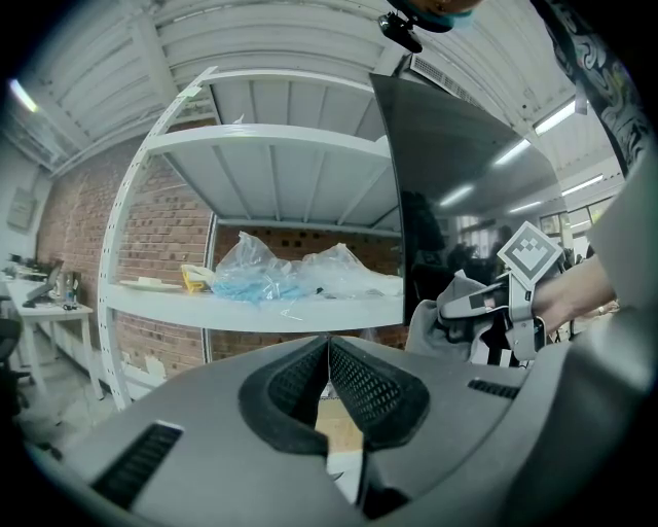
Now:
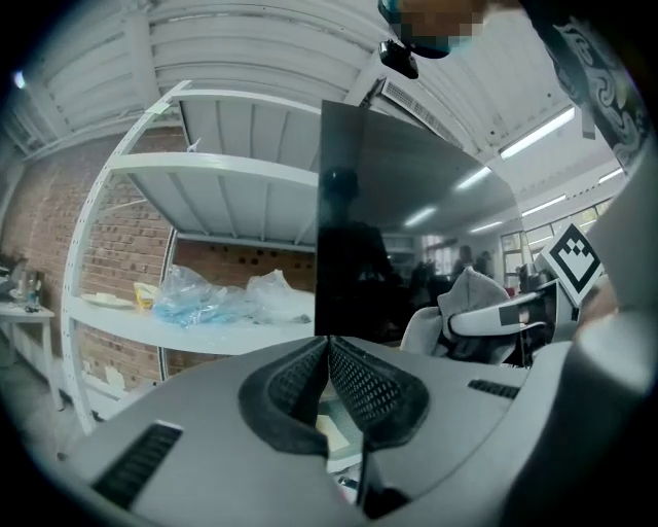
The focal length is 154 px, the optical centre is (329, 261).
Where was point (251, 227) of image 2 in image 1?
[295, 208]
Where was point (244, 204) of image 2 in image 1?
[293, 180]
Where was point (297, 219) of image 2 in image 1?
[346, 196]
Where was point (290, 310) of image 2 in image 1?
[357, 285]
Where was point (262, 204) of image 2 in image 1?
[313, 179]
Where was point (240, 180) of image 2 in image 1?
[294, 152]
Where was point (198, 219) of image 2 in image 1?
[241, 200]
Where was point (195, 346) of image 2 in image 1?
[266, 326]
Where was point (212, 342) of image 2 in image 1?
[287, 320]
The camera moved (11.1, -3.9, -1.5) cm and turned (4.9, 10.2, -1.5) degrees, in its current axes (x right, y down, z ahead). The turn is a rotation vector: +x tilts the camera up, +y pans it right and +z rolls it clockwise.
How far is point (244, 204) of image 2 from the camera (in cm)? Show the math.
In image 1: (293, 180)
Lens distortion: too large to triangulate
Depth ≈ 54.9 cm
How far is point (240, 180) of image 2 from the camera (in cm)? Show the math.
In image 1: (294, 152)
Lens distortion: too large to triangulate
Depth ≈ 40.9 cm
